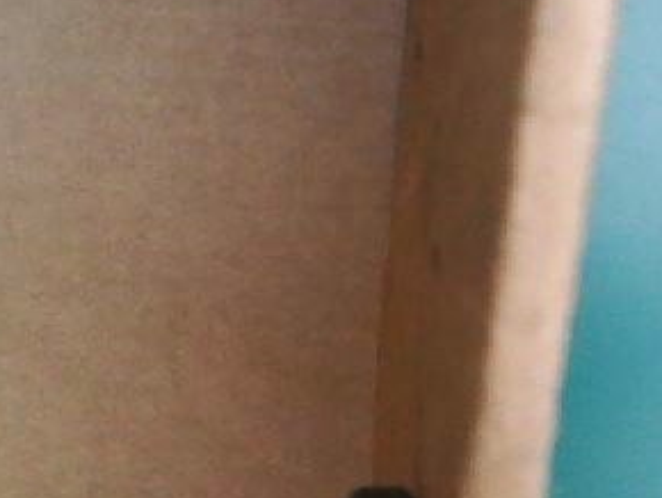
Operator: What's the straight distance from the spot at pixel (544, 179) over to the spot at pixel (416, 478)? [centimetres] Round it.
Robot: roughly 5 centimetres
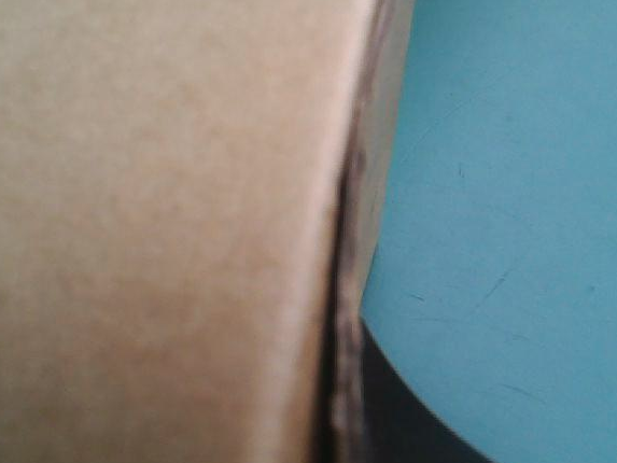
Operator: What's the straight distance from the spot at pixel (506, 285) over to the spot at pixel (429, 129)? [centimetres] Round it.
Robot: roughly 8 centimetres
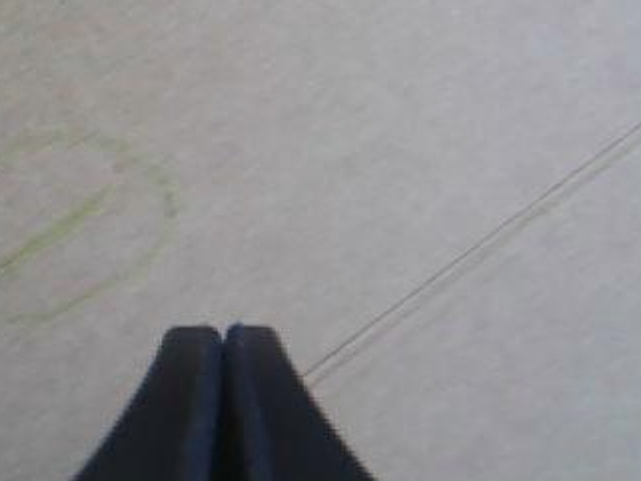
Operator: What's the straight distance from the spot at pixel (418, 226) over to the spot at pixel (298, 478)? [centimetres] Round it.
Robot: roughly 19 centimetres
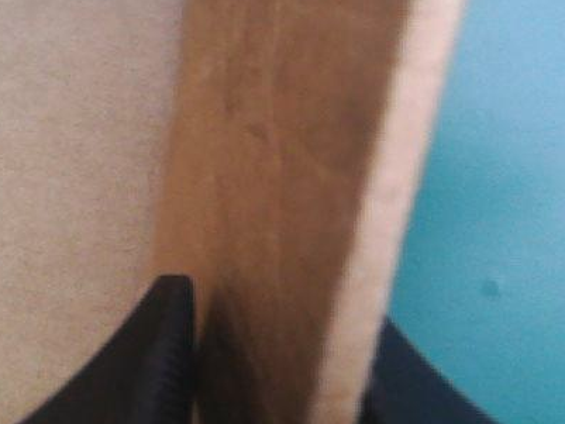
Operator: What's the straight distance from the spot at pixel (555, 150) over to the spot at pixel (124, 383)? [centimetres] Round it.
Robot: roughly 12 centimetres
